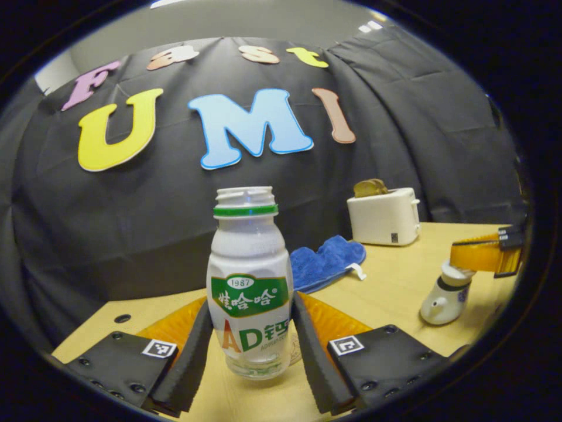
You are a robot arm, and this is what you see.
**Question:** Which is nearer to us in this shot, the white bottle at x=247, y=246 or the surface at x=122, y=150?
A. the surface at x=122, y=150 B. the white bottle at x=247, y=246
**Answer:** B.

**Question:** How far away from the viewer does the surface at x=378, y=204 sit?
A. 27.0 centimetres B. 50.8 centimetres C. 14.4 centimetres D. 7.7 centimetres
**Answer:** B.

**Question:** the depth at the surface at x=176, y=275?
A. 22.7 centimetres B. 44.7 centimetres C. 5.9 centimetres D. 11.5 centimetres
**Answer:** B.

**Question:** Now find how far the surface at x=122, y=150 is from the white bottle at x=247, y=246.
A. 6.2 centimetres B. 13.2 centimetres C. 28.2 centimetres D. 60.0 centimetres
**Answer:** D.

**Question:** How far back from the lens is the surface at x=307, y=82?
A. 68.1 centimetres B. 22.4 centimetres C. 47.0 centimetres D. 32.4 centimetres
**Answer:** A.

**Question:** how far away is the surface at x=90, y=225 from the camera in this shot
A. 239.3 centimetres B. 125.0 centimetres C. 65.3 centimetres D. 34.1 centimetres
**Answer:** D.

